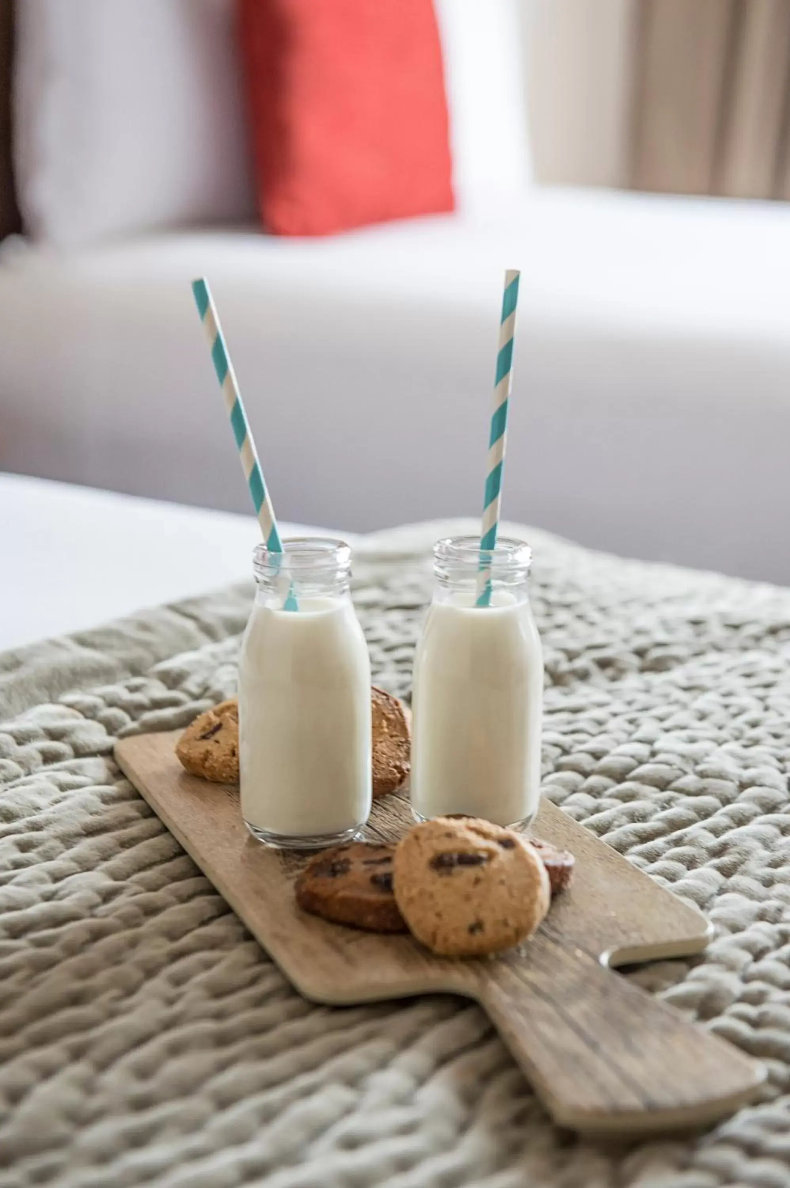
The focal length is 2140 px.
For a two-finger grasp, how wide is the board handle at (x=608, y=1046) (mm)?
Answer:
Approx. 49 mm.
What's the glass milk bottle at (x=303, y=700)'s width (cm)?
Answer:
Approx. 4.9 cm.
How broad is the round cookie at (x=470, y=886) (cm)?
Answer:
Approx. 5.4 cm.
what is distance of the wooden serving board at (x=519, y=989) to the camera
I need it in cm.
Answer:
Approx. 71.1 cm.
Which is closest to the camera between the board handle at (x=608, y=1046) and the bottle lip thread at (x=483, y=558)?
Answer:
The board handle.
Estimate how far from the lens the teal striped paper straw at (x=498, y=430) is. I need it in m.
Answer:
Approx. 0.797 m.
